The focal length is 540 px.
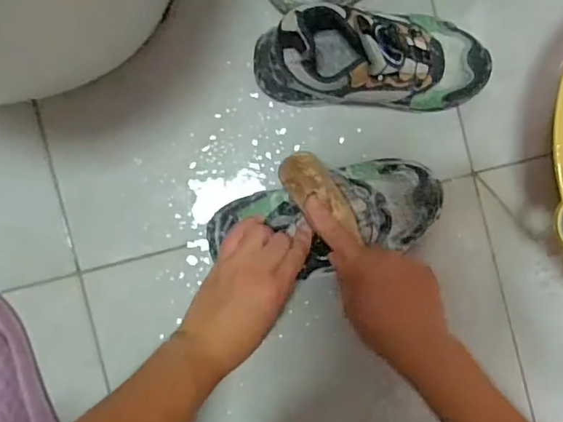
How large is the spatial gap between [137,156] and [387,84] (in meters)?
0.249

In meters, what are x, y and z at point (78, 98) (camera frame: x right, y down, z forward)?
(-0.188, -0.106, 0.523)

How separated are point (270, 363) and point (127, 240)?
0.184m

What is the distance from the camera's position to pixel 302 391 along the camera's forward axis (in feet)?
1.756

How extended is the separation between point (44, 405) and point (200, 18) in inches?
15.28

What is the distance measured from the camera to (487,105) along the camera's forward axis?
0.522m

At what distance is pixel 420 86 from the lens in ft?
1.550

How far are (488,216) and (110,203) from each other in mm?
373

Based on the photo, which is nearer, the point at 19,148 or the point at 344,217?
the point at 344,217

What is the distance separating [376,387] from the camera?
1.732ft

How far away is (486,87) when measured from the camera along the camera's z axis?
0.521 meters

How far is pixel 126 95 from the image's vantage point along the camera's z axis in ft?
1.738

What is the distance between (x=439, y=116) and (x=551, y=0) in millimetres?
166

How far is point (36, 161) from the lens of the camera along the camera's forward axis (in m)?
0.533

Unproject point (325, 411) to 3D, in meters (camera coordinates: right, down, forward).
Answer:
(0.046, 0.200, 0.535)

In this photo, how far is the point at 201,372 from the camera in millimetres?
392

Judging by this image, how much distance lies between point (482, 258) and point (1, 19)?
461mm

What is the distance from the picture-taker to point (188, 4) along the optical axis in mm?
523

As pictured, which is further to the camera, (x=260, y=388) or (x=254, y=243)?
(x=260, y=388)

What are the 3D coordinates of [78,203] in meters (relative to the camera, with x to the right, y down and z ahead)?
(-0.193, -0.008, 0.537)

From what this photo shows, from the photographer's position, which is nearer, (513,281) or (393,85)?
(393,85)
